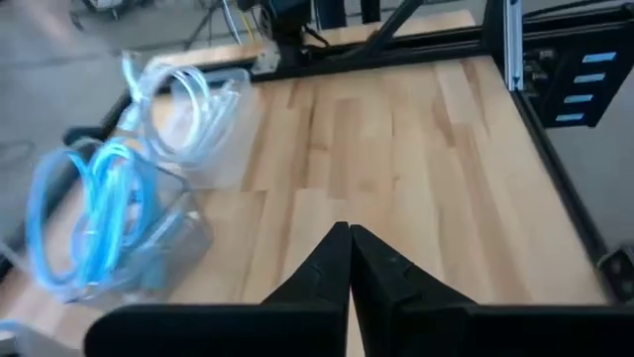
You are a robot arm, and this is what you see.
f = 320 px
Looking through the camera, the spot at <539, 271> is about 0.32 m away.
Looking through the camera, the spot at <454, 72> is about 0.54 m away.
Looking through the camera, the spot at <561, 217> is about 0.35 m away.
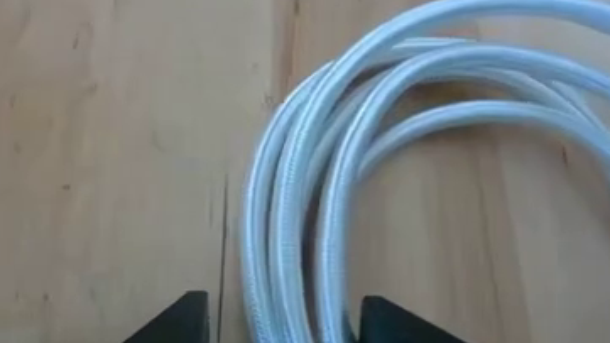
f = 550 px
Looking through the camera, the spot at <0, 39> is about 0.10 m away.
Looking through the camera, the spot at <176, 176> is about 0.11 m away.
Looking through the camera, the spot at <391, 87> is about 0.13 m away.
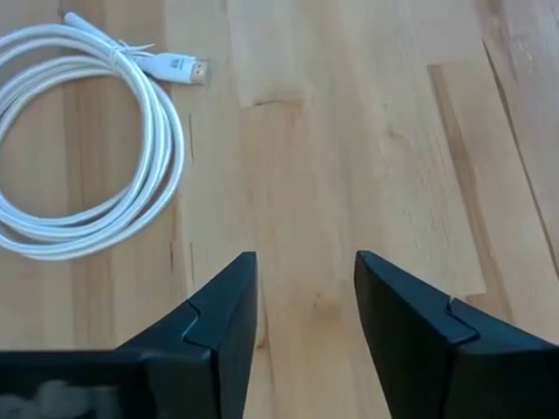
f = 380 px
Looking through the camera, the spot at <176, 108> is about 0.26 m away.
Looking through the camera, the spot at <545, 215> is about 0.23 m away.
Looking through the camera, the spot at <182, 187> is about 0.24 m away.
